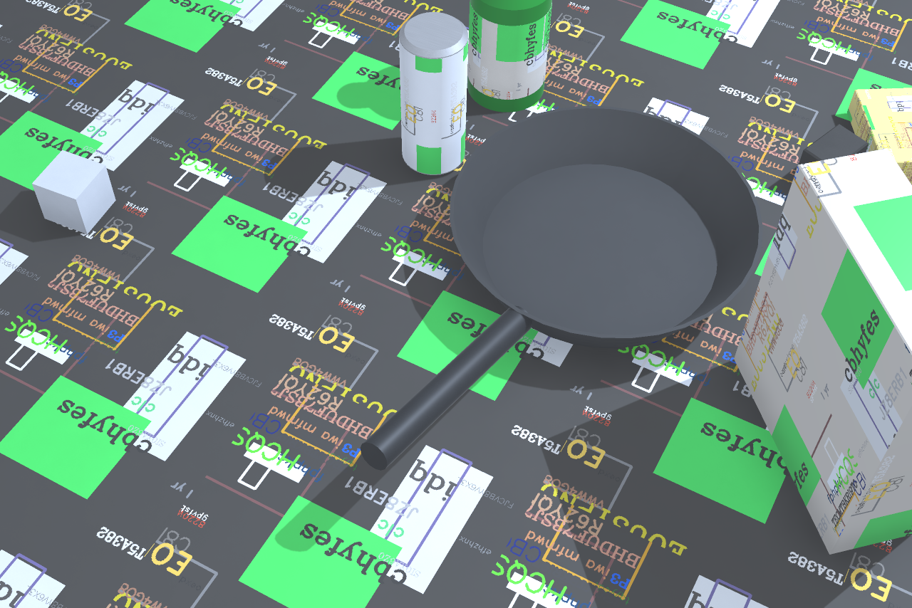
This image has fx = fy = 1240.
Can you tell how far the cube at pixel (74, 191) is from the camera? Along the camera's viewing axis, the cube at pixel (74, 191) is 0.961 meters out.
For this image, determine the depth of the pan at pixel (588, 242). The pan at pixel (588, 242) has a depth from the camera of 0.986 meters.
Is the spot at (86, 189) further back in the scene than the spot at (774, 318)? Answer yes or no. yes
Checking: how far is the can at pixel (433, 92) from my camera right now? The z-distance from the camera to the can at pixel (433, 92) is 0.957 meters.
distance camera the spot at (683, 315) In this image, the depth of the spot at (683, 315) is roughly 0.942 meters.
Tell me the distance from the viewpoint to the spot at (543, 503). From where the picture was taken, the spot at (543, 503) is about 0.844 meters away.
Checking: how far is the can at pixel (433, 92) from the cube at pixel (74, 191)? Between the can at pixel (433, 92) and the cube at pixel (74, 191), the distance is 0.289 meters.
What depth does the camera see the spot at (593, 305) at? The depth of the spot at (593, 305) is 0.946 meters.
